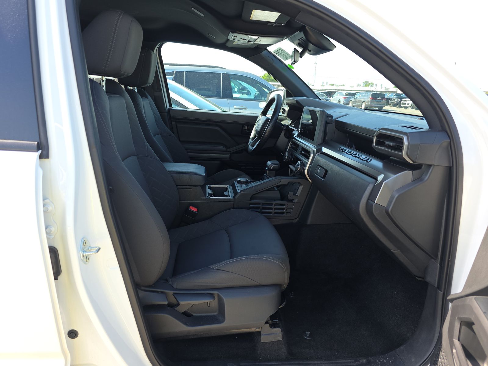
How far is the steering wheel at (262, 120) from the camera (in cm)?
191.7
